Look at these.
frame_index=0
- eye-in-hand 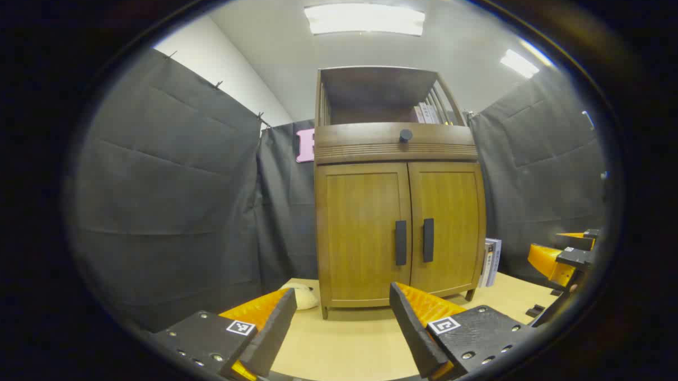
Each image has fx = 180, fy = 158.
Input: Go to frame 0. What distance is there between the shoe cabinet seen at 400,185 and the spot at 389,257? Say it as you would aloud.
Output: twenty-eight centimetres
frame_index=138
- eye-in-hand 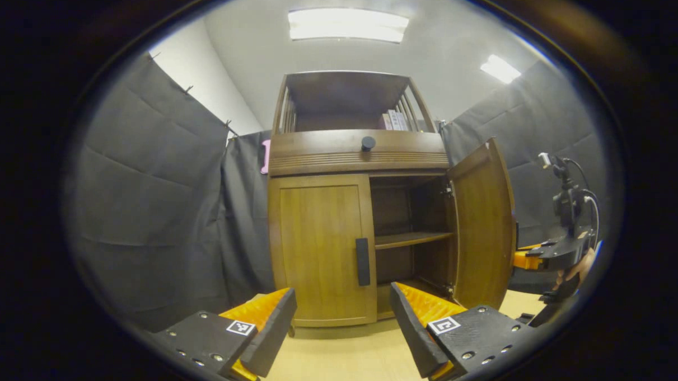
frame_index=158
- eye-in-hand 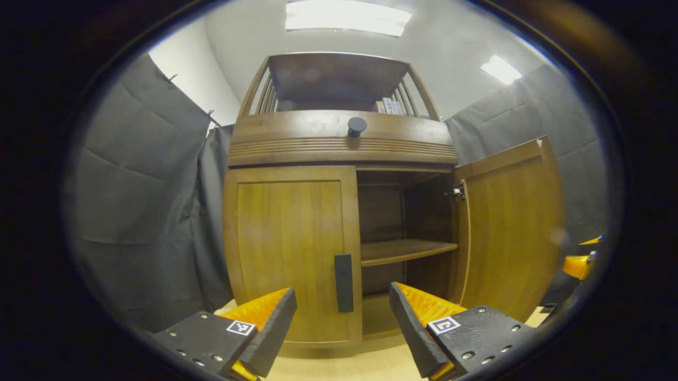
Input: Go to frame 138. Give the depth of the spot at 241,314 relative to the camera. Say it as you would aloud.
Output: eight centimetres
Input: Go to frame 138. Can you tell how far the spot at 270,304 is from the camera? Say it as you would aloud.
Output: ten centimetres
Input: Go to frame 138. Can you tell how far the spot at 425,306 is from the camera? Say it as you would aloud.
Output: nine centimetres
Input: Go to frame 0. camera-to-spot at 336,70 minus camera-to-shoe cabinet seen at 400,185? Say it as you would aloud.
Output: thirteen centimetres
